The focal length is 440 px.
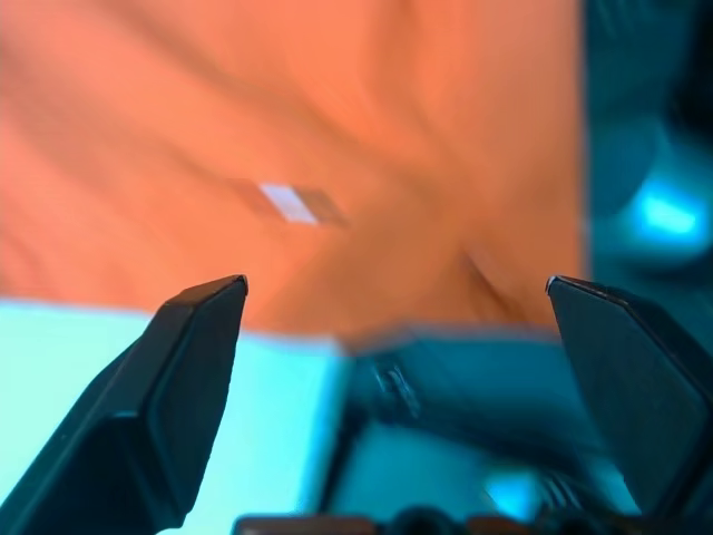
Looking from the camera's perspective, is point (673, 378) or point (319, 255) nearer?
point (673, 378)

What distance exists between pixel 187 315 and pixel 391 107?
11.0cm

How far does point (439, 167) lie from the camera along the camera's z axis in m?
0.150

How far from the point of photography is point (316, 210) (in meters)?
0.157

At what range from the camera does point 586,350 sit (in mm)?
88

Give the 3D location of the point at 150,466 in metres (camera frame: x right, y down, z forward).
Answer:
(-0.030, 0.029, 0.062)

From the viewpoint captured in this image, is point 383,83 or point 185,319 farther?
point 383,83

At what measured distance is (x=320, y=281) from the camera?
15.5cm

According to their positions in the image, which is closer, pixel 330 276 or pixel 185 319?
pixel 185 319

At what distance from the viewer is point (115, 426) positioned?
0.058 meters

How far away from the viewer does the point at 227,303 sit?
9.1 cm

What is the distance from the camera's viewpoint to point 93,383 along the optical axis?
0.065 meters

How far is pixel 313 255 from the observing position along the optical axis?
15.6cm

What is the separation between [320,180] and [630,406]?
11.6cm

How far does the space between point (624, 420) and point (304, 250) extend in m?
0.109

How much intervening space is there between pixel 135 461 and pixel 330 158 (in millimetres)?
119

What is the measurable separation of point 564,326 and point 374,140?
0.298 feet

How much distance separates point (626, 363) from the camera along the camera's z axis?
7.5 centimetres

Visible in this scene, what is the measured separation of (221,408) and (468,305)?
0.304 ft

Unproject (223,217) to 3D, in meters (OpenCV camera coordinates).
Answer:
(-0.049, -0.019, 0.162)

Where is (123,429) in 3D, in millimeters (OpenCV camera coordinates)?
(-31, 22, 59)
